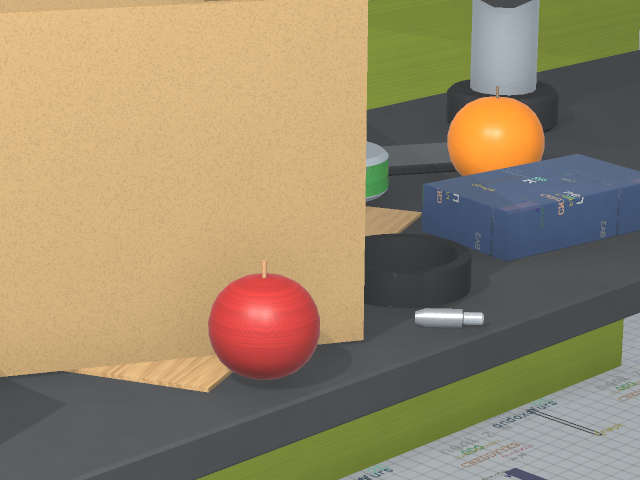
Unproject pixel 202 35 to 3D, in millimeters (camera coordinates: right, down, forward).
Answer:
(-69, -121, 1137)

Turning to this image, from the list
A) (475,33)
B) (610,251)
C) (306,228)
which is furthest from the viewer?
(475,33)

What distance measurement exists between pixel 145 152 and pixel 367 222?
1.198 ft

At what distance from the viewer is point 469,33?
2510mm

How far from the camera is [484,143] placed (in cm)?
155.2

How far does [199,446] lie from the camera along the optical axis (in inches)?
42.60

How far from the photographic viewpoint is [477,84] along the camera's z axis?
178.1cm

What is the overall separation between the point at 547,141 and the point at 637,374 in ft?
3.97

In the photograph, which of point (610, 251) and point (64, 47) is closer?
point (64, 47)

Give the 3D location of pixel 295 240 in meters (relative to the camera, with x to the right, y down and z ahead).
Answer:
(-0.015, 0.000, 1.192)

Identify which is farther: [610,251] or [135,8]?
[610,251]

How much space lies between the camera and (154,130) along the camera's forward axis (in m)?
1.14

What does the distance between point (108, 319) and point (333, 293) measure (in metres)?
0.14

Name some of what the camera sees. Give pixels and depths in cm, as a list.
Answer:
- box (534, 206): 139.9 cm

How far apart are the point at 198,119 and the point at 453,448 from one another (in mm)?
1527

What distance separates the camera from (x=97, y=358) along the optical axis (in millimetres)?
1173

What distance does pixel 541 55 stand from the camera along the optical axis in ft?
8.62

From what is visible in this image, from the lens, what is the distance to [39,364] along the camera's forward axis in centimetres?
116.3
